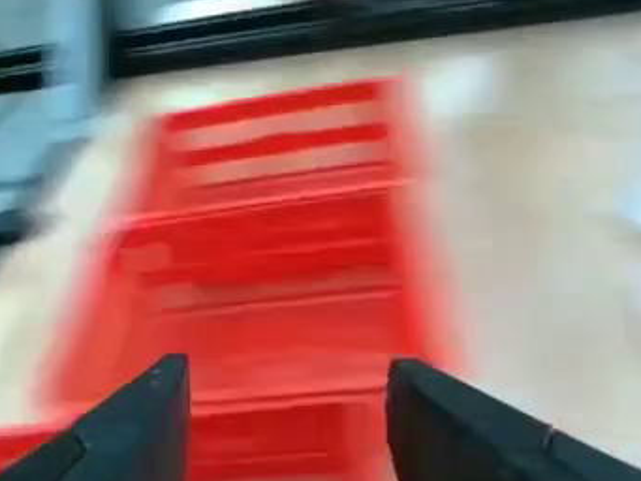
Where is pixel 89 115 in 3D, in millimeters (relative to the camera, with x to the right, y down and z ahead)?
(-207, -112, 528)

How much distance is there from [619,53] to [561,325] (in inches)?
10.18

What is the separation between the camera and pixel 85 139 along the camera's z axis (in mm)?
498

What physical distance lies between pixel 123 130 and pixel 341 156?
20.9 cm

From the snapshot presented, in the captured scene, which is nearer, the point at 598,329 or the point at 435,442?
the point at 435,442

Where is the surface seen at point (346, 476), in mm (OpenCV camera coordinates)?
(9, 85, 220)

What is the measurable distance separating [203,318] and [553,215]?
0.19 meters

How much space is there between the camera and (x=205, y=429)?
205mm

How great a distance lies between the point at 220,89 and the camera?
20.65 inches

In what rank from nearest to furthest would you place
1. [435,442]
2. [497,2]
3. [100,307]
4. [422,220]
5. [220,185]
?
[435,442]
[100,307]
[422,220]
[220,185]
[497,2]

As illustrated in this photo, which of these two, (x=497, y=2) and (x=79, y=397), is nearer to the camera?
(x=79, y=397)

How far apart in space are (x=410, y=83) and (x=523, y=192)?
0.15 meters

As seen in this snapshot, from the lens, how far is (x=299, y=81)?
510mm

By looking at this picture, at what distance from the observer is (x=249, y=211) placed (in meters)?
0.29

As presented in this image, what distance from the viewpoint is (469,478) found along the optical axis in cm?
7.8

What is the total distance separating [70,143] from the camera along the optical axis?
1.627 feet

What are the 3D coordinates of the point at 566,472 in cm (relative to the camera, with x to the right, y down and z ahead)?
(2.6, 2.5, 6.8)

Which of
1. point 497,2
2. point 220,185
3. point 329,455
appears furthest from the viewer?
point 497,2

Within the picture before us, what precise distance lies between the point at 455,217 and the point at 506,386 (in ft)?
0.37

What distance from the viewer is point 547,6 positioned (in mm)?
508

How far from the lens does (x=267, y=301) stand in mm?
315

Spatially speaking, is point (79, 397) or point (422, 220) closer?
point (79, 397)

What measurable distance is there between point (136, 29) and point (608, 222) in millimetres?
463
